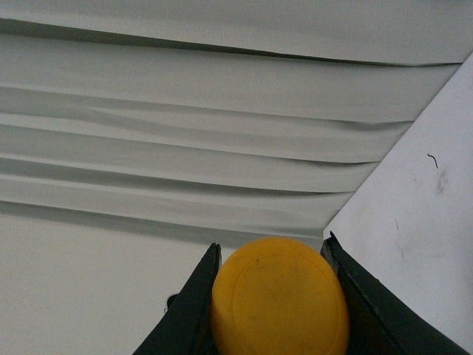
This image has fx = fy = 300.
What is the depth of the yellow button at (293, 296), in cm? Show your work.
Physical size ≈ 3.4 cm
Endpoints: (212, 296), (343, 296)
Apparent size = 343 − 212 = 131 px
Depth = focal length × physical size ÷ apparent size = 300 × 3.4 ÷ 131 = 7.8 cm
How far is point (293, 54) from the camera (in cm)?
34.2
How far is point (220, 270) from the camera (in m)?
0.080
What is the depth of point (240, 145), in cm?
50.8
